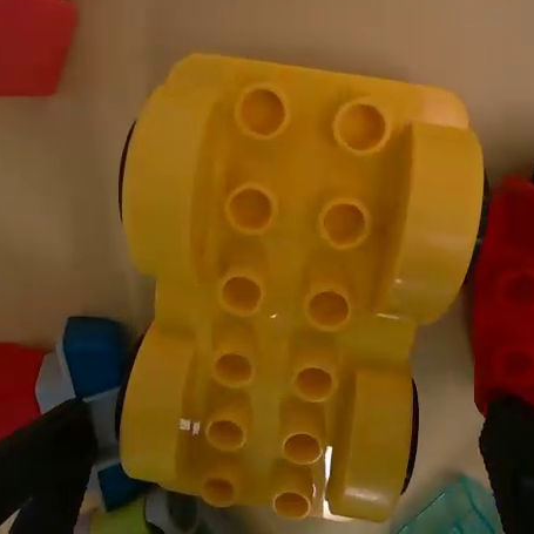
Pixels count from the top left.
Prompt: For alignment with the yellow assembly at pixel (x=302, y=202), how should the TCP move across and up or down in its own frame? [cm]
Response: 0.2 to the right and 4.6 up

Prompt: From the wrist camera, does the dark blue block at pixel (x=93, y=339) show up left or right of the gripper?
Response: left

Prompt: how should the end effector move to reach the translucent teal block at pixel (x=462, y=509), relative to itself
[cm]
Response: 4.6 to the right, 4.0 down and 0.8 forward

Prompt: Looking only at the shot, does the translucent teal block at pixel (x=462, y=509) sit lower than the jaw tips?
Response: yes

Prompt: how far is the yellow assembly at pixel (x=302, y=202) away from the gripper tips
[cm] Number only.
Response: 4.6

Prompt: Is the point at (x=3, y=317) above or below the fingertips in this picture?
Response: above

